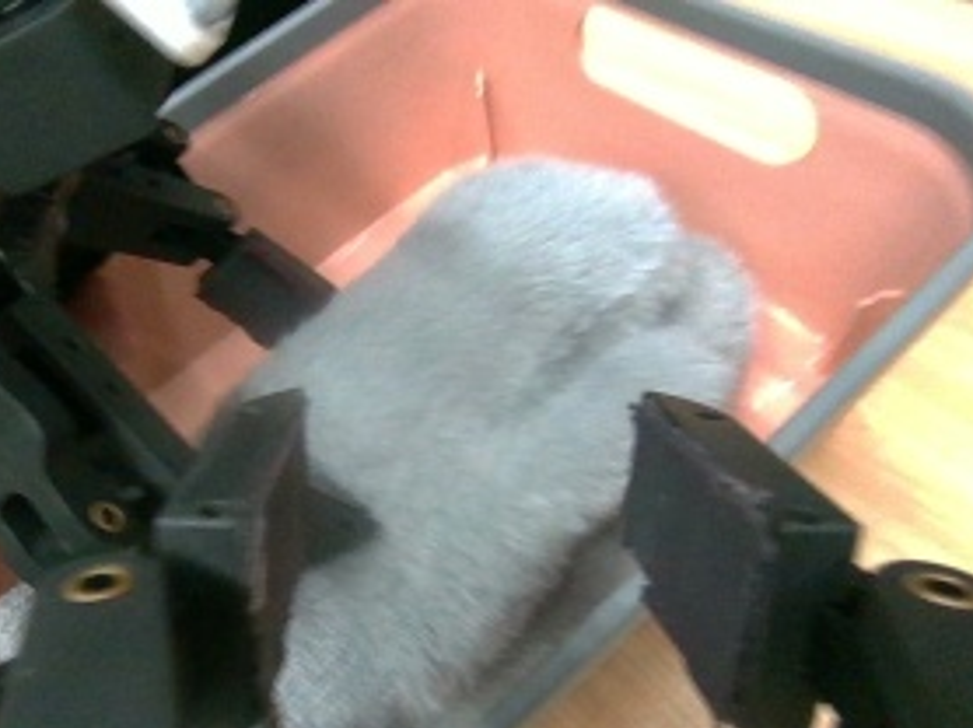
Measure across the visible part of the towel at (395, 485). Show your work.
Real size ≈ 8.6 cm
Edges: (259, 371), (538, 605)
Size in the image = sqrt((538 - 259)^2 + (605 - 371)^2) = 364 px
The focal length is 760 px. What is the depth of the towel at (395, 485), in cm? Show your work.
Depth = focal length * real size / size in the image = 760 * 8.6 / 364 = 18.0 cm
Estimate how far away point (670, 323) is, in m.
0.190
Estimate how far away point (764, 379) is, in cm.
23.6
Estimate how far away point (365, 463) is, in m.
0.175
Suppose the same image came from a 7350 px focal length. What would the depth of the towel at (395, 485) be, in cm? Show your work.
Depth = focal length * real size / size in the image = 7350 * 8.6 / 364 = 173.7 cm
